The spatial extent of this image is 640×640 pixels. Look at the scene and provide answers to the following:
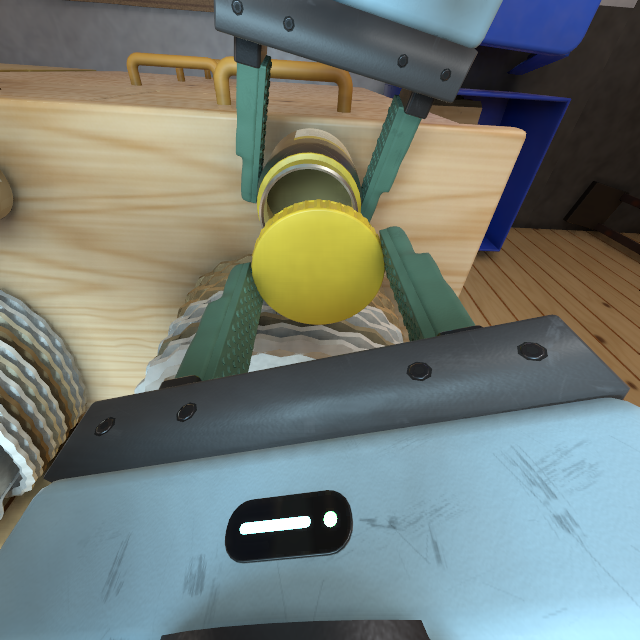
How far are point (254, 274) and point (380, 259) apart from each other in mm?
59

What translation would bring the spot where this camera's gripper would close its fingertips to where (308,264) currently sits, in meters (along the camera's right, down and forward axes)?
(-0.004, 0.002, -0.011)

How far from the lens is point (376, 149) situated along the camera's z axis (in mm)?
187

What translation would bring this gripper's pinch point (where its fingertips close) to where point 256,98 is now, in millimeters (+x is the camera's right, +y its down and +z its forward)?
(-32, -86, 5)

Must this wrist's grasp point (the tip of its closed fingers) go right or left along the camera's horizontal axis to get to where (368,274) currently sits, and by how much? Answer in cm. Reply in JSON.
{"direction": "right", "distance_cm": 2.4}

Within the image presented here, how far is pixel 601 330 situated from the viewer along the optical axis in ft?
2.379

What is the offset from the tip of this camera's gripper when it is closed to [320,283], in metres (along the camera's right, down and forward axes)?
(0.001, 0.010, -0.004)

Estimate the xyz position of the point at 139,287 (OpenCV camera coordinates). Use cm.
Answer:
(-18.5, -3.3, 31.0)

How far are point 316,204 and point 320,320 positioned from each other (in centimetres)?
6.0

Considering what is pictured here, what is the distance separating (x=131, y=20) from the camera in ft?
2.703

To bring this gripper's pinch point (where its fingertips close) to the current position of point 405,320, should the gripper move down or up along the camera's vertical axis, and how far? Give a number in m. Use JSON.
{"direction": "down", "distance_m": 0.028}

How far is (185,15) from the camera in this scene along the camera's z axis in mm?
819

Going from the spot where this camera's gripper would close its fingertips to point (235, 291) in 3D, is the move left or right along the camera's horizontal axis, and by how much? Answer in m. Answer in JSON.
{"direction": "left", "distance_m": 0.035}

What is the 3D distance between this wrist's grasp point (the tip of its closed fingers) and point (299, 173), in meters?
0.091

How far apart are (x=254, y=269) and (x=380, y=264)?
5.9 centimetres

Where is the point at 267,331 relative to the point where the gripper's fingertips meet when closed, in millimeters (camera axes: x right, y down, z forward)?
(-34, 36, 52)

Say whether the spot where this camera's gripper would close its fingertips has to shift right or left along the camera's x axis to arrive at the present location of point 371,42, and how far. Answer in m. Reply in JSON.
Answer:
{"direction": "right", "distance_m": 0.023}

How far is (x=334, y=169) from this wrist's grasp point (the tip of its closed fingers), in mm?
56

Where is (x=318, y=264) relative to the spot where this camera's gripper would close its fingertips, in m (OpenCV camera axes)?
(0.000, 0.002, -0.010)

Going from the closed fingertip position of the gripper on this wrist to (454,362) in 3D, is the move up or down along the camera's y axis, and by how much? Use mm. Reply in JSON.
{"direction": "down", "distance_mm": 36}
